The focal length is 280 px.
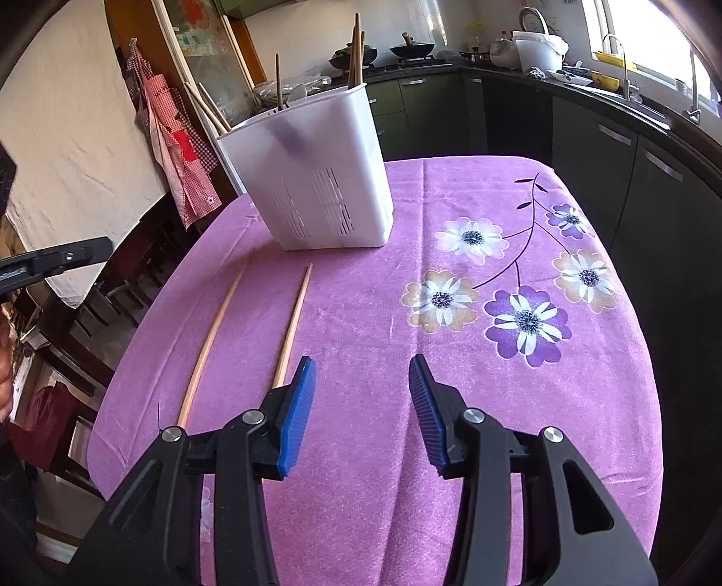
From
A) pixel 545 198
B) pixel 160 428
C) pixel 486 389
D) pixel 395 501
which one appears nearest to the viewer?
pixel 395 501

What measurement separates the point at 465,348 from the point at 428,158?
339 millimetres

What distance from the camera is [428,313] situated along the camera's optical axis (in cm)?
21.2

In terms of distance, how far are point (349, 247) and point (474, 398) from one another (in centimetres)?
19.6

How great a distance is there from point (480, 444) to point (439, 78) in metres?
1.811

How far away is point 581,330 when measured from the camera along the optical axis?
0.160 metres

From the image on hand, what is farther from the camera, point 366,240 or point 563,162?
point 563,162

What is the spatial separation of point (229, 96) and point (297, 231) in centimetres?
143.7

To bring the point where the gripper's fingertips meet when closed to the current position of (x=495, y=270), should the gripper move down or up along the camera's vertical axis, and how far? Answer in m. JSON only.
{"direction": "up", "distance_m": 0.060}

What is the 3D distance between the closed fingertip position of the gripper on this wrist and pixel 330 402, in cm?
7.0

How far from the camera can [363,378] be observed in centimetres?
19.1

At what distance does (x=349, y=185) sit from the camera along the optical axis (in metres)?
0.227

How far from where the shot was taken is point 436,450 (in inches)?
2.69

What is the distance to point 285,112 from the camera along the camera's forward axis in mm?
178

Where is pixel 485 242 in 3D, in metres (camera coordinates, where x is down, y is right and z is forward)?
(-0.053, 0.123, 0.245)

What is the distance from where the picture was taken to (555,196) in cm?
26.5

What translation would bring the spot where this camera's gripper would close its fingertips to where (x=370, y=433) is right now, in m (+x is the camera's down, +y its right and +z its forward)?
(0.051, 0.007, 0.034)

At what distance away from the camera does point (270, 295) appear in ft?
0.910

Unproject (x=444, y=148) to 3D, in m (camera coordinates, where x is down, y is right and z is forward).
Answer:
(-0.975, 0.564, 1.578)

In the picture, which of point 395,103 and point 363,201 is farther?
point 395,103

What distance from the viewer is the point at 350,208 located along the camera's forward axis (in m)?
0.247

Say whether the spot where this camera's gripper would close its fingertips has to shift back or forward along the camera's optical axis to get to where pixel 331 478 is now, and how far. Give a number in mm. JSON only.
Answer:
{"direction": "forward", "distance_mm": 19}

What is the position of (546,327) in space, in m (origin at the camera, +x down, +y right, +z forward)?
(0.022, 0.140, 0.173)

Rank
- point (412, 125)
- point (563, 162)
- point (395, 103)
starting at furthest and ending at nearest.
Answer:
point (412, 125)
point (395, 103)
point (563, 162)

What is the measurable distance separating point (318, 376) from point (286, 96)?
176.8 centimetres

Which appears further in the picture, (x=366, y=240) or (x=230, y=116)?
(x=230, y=116)

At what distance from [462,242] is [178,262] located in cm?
200.8
